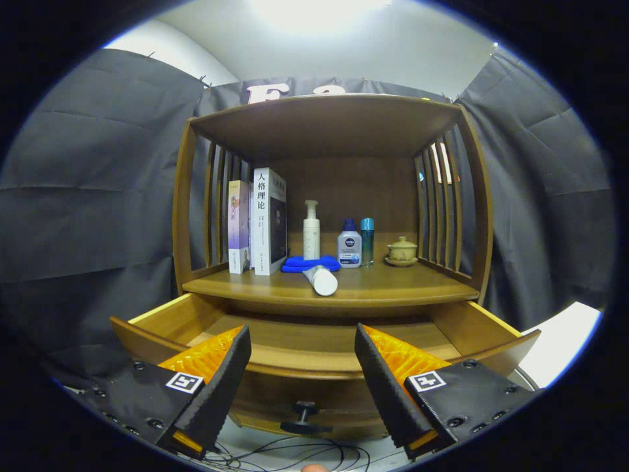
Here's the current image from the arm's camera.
| depth at the surface at (409, 338) | 33.5cm |
| estimated depth of the countertop at (392, 286) | 35.2cm |
| the lidded cup at (402, 251) range from camera | 51.1cm |
| range the lidded cup at (402, 251) to the surface at (345, 167) | 34.4cm |
| Euclidean the pulled-out drawer at (314, 345)–the surface at (409, 338) | 18.1cm |
